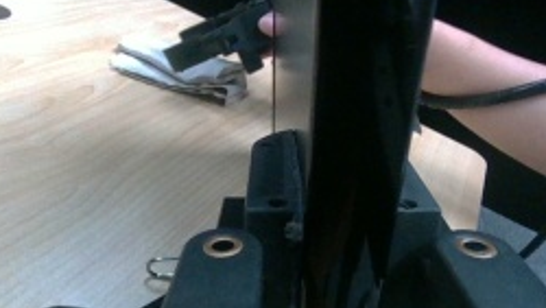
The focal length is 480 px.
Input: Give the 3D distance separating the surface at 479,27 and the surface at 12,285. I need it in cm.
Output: 112.6 cm
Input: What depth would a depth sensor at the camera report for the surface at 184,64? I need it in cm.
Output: 42.8 cm
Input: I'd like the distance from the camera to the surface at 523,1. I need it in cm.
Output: 105.1 cm
